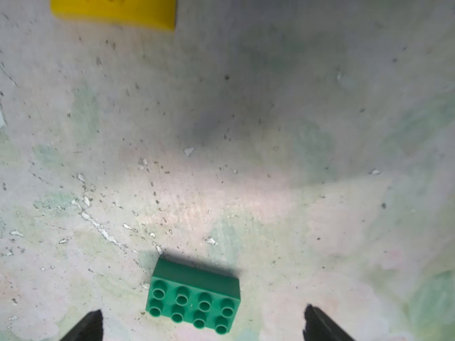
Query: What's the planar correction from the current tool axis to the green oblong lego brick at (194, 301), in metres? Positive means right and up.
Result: [-0.004, -0.053]
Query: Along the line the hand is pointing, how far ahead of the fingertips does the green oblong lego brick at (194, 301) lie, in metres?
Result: 0.051
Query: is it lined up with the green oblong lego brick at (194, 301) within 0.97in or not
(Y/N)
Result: N
